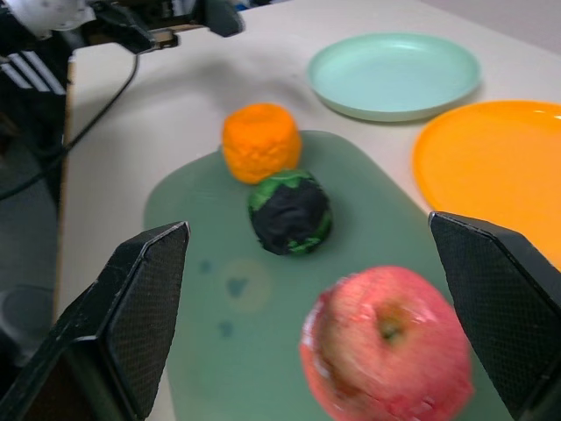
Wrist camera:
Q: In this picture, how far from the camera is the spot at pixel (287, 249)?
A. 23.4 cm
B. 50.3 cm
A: A
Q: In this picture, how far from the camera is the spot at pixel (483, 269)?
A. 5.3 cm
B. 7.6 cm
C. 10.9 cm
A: B
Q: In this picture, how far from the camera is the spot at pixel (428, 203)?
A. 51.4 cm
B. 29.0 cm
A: B
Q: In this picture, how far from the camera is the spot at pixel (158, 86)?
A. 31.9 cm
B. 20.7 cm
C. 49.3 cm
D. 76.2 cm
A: C
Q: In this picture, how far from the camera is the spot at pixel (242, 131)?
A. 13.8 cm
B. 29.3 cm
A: B
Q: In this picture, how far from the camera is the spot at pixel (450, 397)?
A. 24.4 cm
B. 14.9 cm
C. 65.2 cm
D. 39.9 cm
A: B
